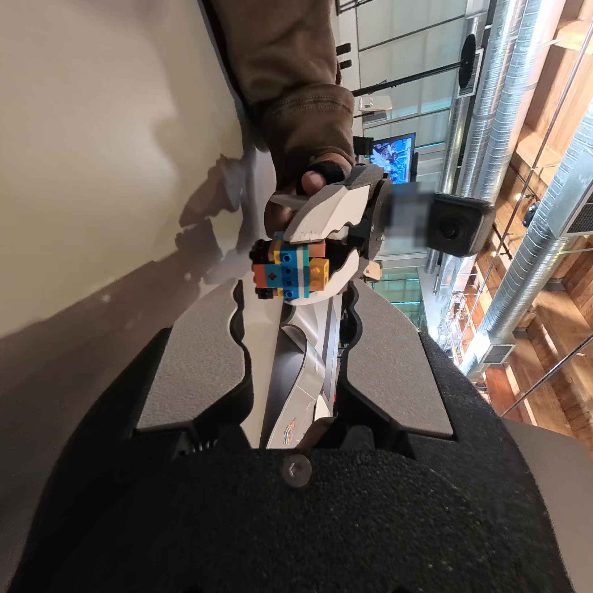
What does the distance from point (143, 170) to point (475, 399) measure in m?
0.182

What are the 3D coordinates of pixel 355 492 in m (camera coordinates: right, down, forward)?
(0.011, 0.037, 0.047)

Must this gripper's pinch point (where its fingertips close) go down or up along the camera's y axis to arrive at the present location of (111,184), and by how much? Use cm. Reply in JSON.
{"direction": "up", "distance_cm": 4.6}

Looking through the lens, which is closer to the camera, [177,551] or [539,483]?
[177,551]

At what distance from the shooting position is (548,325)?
3.278 meters

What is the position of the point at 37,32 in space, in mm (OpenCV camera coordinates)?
(-101, -103, 97)

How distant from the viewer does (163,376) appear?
0.239ft

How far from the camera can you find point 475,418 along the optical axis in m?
0.064

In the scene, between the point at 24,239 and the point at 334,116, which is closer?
the point at 24,239

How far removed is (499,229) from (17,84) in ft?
18.929

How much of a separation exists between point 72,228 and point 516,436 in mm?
770

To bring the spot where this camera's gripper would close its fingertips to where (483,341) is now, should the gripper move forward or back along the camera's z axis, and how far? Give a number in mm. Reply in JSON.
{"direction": "forward", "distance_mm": 3983}

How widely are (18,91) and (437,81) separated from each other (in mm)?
6758

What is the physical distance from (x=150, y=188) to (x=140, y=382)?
12.0 centimetres

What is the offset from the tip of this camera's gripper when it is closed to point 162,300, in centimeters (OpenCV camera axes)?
(-7.9, 1.1, 0.4)

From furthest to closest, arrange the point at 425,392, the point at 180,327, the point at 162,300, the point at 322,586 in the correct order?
1. the point at 162,300
2. the point at 180,327
3. the point at 425,392
4. the point at 322,586

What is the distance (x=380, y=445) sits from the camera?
6.8cm

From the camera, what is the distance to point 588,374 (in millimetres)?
2783

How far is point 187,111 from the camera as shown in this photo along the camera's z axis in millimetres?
175

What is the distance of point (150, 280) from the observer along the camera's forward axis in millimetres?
141

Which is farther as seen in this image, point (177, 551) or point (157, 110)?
point (157, 110)

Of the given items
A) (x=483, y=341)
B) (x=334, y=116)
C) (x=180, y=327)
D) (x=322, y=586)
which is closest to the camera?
(x=322, y=586)

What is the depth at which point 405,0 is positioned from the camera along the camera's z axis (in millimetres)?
3993

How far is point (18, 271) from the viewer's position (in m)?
0.089

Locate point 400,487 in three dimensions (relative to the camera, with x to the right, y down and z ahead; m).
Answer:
(0.020, 0.037, 0.048)

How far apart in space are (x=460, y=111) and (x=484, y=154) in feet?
3.416

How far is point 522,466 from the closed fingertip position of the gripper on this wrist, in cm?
11.2
